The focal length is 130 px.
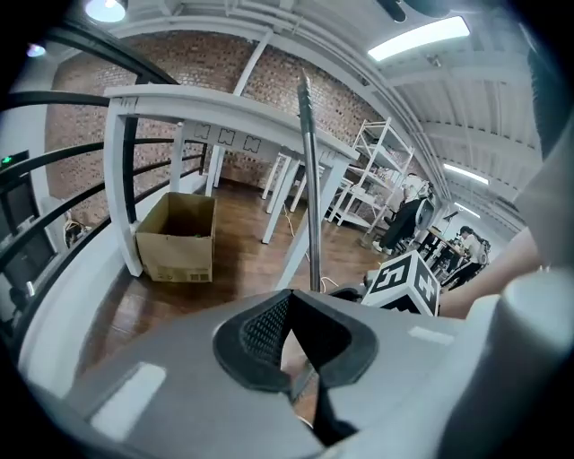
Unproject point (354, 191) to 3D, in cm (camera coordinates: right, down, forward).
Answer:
(107.4, -62.4, 206.8)

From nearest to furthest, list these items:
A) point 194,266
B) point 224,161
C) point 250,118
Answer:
point 250,118, point 194,266, point 224,161

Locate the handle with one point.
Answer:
[312, 178]

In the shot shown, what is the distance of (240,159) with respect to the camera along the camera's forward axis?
72.21 inches

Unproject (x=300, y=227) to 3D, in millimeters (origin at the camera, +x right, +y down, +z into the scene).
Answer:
(44, -7, 519)

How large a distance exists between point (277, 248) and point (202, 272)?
612 millimetres

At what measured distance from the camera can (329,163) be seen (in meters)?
0.370

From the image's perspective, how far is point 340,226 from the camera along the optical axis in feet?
7.606

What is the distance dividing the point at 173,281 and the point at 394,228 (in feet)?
8.632

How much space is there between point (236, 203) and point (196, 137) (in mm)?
1029

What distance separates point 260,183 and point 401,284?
2.252 metres

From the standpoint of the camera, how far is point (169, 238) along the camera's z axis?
0.392 m

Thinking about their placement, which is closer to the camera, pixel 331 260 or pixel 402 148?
pixel 331 260

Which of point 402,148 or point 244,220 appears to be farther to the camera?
point 402,148

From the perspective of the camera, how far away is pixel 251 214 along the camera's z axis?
140.5 cm

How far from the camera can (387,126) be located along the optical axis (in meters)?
1.520

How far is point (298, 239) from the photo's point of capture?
518 millimetres

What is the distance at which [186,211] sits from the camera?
726 mm
